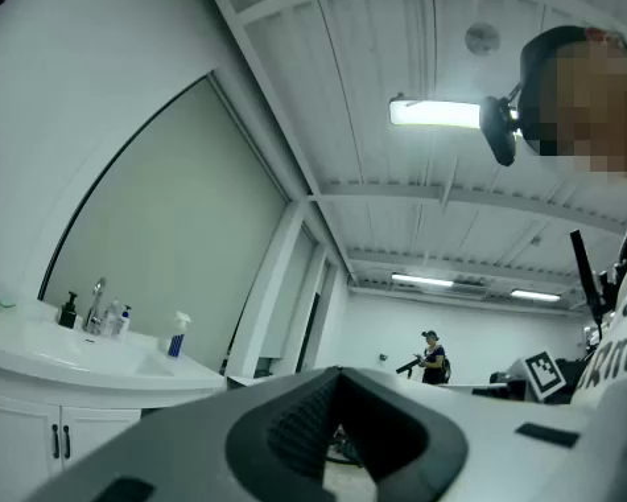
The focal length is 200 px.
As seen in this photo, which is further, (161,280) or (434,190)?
(434,190)

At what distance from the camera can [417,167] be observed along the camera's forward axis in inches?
73.66

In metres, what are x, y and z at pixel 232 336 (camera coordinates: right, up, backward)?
(-0.804, -0.816, -1.809)

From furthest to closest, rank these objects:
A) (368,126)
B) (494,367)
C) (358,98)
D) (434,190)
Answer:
(494,367), (434,190), (368,126), (358,98)

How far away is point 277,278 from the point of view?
2130mm

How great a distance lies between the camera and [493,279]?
2.926m

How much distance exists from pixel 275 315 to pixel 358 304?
2.578 m

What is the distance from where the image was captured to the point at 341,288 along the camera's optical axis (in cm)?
410.7

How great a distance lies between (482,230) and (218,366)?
3.575 meters

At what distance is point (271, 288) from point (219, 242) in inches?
27.54

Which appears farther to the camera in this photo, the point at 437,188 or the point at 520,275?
the point at 520,275

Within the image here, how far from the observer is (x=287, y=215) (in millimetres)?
2400

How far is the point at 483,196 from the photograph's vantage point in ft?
5.508

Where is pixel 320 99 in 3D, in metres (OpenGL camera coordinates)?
(0.025, 1.368, -1.590)

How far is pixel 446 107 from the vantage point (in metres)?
0.996

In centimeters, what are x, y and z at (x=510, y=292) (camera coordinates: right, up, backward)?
(414.1, -81.8, -297.3)

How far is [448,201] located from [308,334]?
9.724 ft

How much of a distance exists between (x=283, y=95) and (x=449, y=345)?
493.5 cm

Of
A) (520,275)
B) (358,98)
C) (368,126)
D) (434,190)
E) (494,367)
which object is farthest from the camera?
(494,367)

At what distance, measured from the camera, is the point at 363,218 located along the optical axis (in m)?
2.906

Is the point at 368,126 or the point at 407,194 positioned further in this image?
the point at 407,194

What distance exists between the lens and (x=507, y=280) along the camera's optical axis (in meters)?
2.524

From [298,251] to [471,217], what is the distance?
7.917 feet
